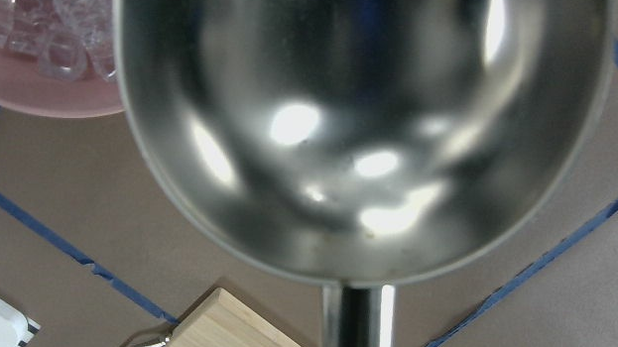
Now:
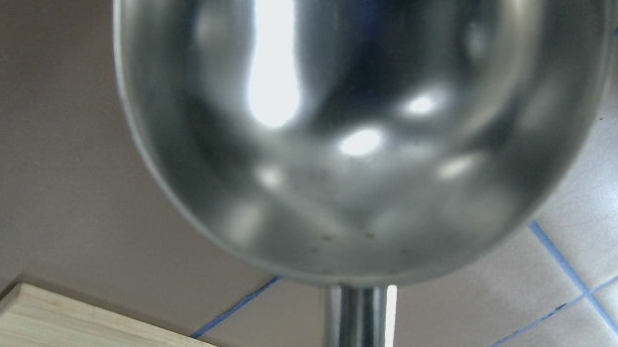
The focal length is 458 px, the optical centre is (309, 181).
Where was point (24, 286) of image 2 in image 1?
[222, 290]
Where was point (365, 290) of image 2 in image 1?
moved
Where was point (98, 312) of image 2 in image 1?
[282, 335]
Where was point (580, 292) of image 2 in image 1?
out of view
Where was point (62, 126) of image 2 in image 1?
hidden
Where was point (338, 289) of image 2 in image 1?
moved
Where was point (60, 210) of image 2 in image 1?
hidden
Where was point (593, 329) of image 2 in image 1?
out of view
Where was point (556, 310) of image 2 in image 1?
out of view
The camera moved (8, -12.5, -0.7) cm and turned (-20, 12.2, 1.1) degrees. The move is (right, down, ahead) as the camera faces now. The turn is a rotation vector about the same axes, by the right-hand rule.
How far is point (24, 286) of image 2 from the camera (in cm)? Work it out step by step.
Same point in image 1: (222, 290)
Lens distortion: small
Without the rotation = (222, 290) rotated by (20, -12.2, -1.1) degrees = (118, 132)
Parallax in y = 132 − 286 = -154 px
Pixels from centre = 132 − 181 = -49 px
Depth = (focal length × move down − pixels from centre × move ahead) / parallax = (458 × (-12.5) − (-49) × (-0.7)) / (-154) = (-5725 − 34.3) / (-154) = -5759.3 / (-154) = 37.4 cm
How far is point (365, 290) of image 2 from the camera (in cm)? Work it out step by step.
Same point in image 1: it moved, so can't triangulate
Estimated depth ≈ 10.9 cm
